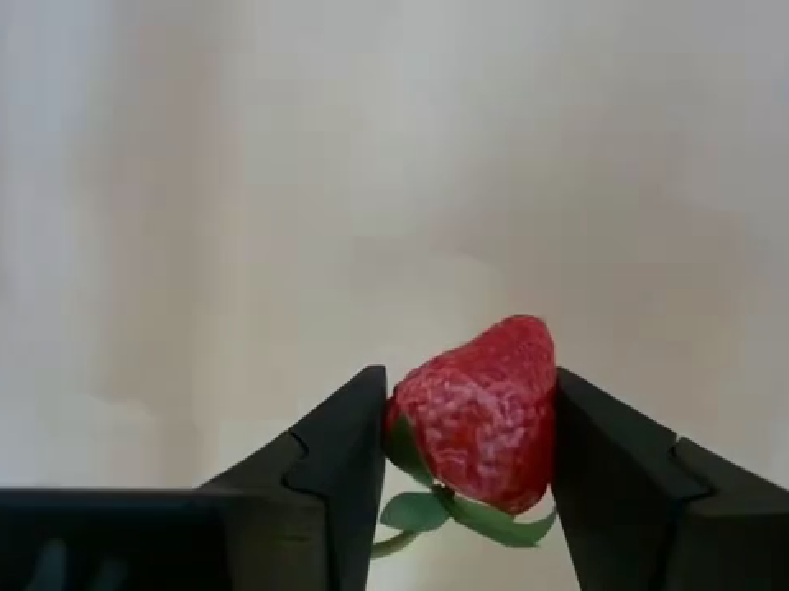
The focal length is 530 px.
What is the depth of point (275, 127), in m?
0.167
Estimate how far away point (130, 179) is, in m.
0.179
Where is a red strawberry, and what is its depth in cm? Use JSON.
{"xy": [474, 399], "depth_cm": 8.5}
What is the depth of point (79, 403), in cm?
19.7
